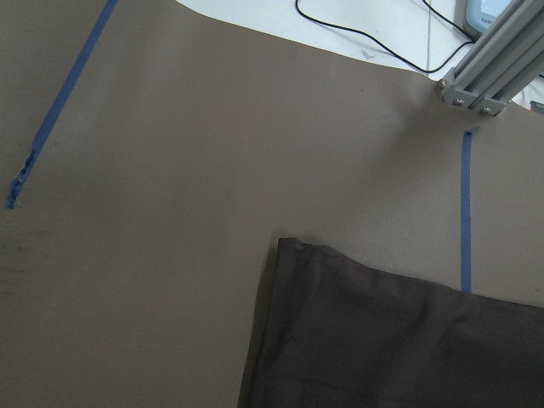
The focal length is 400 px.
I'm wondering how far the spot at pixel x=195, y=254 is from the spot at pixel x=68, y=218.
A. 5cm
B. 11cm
B.
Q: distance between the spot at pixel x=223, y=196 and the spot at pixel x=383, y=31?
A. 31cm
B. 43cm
B.
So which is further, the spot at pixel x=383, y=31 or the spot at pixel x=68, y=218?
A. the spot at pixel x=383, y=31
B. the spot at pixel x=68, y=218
A.
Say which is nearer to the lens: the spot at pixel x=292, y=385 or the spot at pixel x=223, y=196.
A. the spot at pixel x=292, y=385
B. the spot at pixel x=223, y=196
A.
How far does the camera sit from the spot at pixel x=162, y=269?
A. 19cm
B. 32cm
B.
